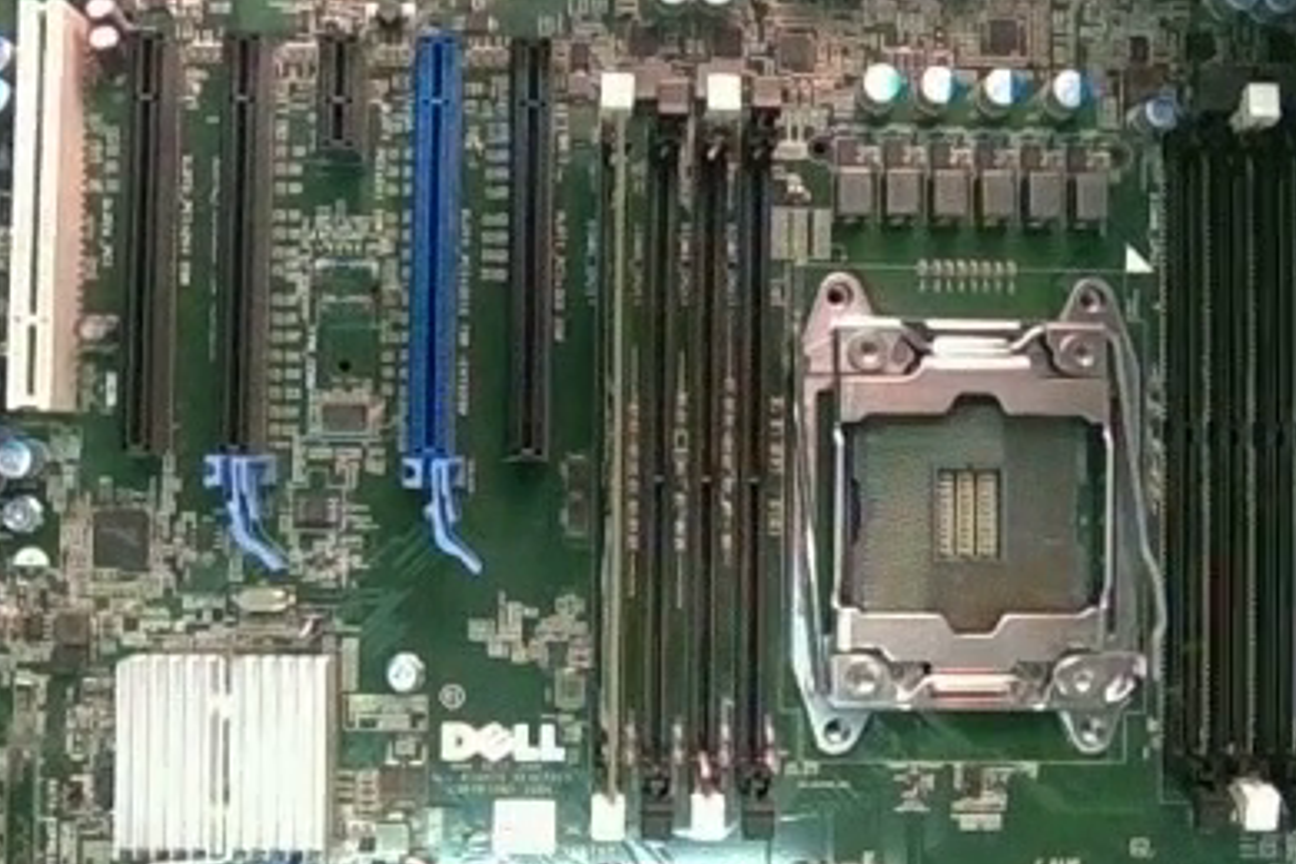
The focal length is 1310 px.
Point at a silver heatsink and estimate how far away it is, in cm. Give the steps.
Location: (227, 736)
Opposite edges: (117, 757), (330, 757)
Size in pixels = 330 − 117 = 213 px
Actual size ≈ 4.4 cm
Distance = focal length × actual size / size in pixels = 1310 × 4.4 / 213 = 27.1 cm
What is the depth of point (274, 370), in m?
0.29
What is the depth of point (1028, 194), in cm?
28.6
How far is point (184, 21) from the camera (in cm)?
28.8
